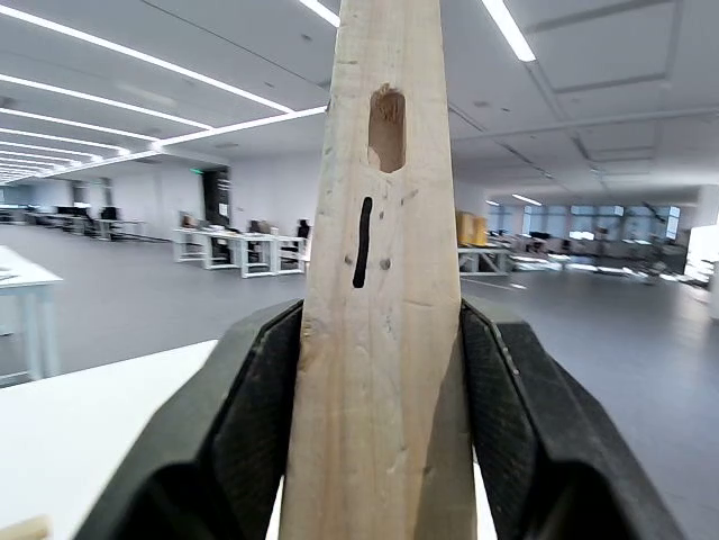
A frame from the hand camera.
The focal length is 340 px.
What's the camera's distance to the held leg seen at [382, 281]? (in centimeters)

The held leg seen at [382, 281] sits about 9.0 cm away.

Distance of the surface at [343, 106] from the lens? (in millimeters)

About 101 mm from the camera.

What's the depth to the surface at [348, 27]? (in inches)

Depth: 4.3 in.

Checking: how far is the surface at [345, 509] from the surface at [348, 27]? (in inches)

My estimate is 5.3 in.

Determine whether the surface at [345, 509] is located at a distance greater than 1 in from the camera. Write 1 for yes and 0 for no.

1

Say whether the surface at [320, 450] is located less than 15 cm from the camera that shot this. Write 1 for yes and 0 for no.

1

